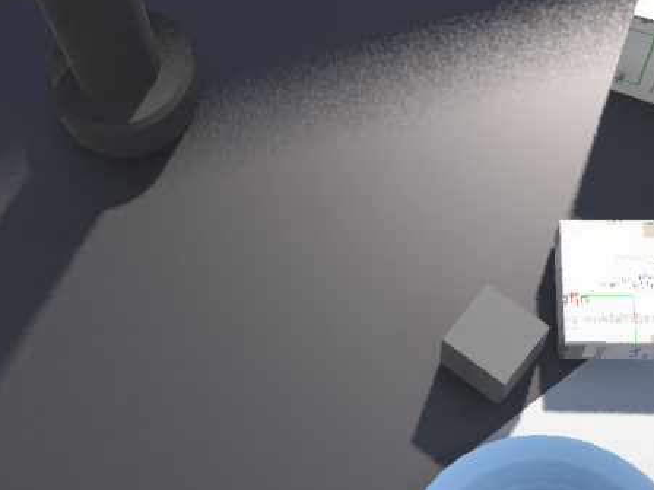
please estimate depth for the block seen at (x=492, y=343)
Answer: 23.9 in
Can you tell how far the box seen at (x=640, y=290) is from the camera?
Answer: 24.5 in
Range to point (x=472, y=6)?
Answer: 28.7 in
